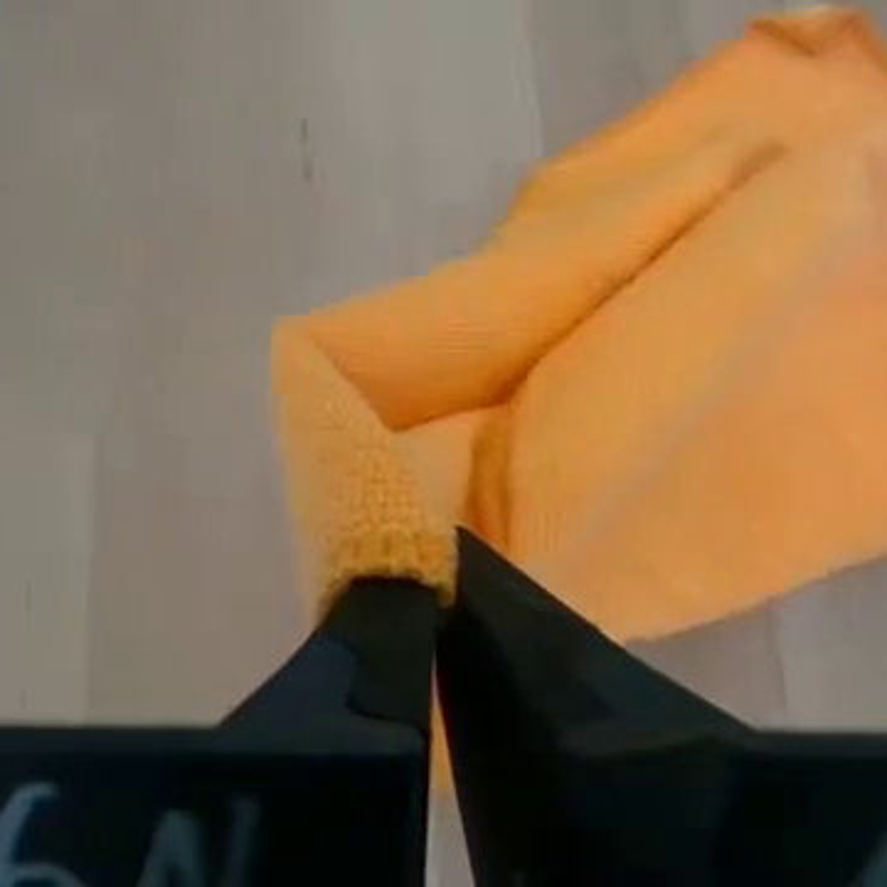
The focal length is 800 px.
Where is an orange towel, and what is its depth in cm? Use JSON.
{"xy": [698, 390], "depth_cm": 19.4}
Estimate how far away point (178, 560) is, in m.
0.226
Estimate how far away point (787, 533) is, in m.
0.201
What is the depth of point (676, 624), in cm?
20.0
